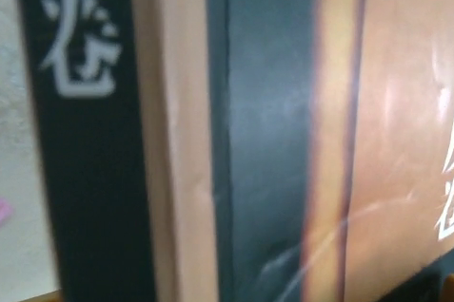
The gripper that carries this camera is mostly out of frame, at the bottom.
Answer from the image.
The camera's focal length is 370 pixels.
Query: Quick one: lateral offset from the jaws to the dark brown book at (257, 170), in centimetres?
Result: Left by 0.3 cm.
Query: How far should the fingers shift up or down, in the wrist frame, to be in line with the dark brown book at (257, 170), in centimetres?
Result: Up by 5.1 cm.
